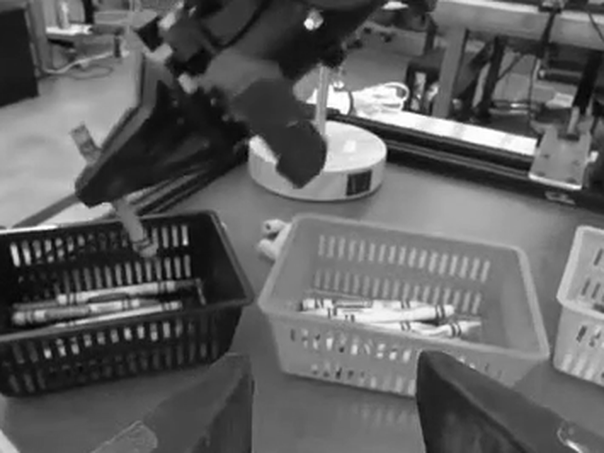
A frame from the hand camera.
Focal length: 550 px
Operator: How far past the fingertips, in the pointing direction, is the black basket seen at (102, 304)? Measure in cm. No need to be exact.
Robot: Measured along the approach axis, the fingertips are short of the black basket seen at (102, 304) by 23 cm.
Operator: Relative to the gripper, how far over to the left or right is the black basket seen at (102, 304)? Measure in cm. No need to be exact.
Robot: With respect to the gripper tips, the lateral displacement of the black basket seen at (102, 304) is 13 cm left.
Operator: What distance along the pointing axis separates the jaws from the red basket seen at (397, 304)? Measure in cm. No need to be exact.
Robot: Measured along the approach axis, the fingertips are short of the red basket seen at (397, 304) by 25 cm.
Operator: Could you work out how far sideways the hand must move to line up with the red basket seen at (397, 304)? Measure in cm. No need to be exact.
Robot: I need to move sideways to line up with the red basket seen at (397, 304), and the move is 7 cm right.
